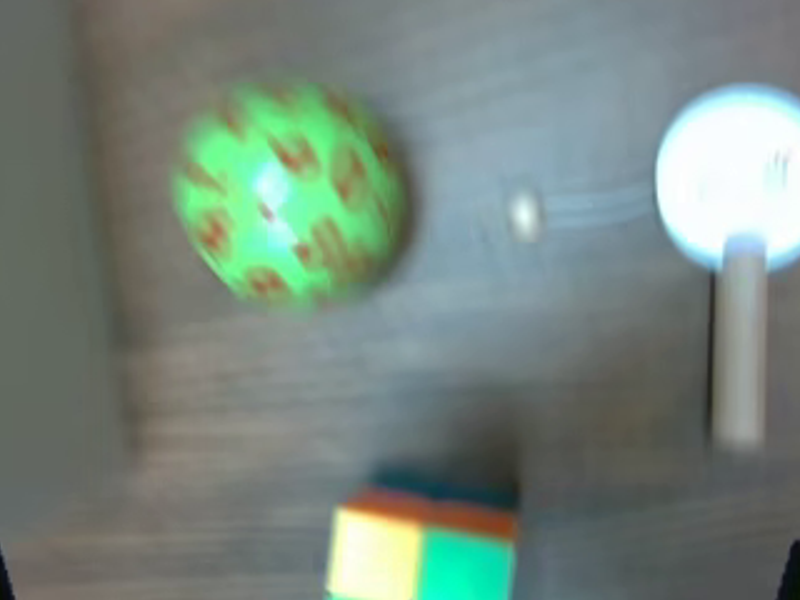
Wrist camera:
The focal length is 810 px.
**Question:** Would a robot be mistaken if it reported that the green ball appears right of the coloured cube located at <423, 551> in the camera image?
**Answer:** yes

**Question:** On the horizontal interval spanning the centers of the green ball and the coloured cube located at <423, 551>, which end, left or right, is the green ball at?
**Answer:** left

